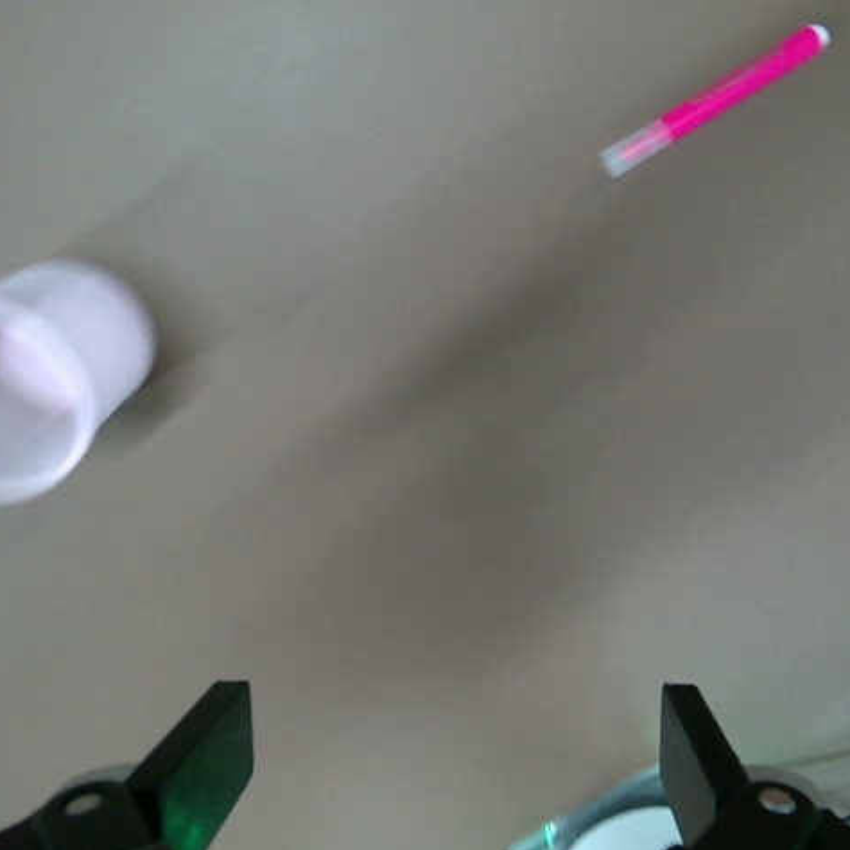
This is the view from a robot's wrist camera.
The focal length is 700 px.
Is a small leftward camera yaw a good way to centre the pink marker seen at (711, 97)? -> no
If the pink marker seen at (711, 97) were pushed directly toward the centre of the photo, which way would it move in the image, right or left? -> left
The pink cup seen at (11, 382) would vanish from the frame earliest under a pan in which direction, left or right? -> right
